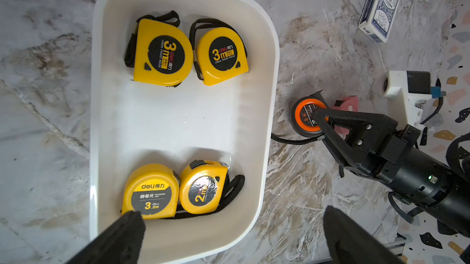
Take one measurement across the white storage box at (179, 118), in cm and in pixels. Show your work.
Physical span ~ 16.1 cm
Edges: (90, 117), (271, 121)
Span in the image = sqrt((271 - 90)**2 + (121 - 117)**2) = 181 px
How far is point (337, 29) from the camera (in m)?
0.32
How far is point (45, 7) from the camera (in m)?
0.17
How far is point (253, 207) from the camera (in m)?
0.22
